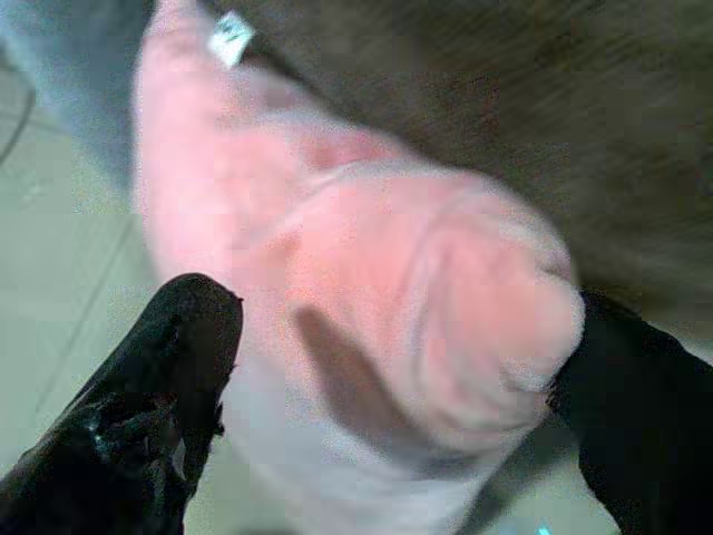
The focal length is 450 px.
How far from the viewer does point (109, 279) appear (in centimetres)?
62.8

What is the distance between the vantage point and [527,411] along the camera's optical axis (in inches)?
3.58

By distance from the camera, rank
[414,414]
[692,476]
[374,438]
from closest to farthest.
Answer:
[692,476] → [414,414] → [374,438]

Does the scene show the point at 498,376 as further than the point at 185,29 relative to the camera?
No

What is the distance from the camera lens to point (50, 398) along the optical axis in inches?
23.48

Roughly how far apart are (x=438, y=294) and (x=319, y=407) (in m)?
0.071

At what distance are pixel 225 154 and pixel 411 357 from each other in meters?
0.105

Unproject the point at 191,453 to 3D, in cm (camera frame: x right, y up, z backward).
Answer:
(-2.6, -2.9, -7.1)

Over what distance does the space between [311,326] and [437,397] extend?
42 millimetres

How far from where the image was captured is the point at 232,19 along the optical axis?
0.179 m

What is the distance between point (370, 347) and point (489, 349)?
0.036 metres

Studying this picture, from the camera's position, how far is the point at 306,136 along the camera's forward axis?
16.2cm

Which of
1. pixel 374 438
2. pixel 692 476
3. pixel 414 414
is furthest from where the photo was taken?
pixel 374 438

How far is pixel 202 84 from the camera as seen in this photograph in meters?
0.180

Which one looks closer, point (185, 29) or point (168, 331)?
point (168, 331)

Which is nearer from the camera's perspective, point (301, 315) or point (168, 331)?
point (168, 331)

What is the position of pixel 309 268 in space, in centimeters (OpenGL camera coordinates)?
(-1.3, -0.1, -12.5)

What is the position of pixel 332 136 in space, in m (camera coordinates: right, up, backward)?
(-0.009, 0.047, -0.164)

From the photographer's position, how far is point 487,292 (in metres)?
0.083

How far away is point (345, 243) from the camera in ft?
0.383

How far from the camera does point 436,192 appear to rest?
0.343ft

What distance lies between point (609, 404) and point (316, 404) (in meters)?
0.090

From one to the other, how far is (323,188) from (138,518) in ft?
0.305
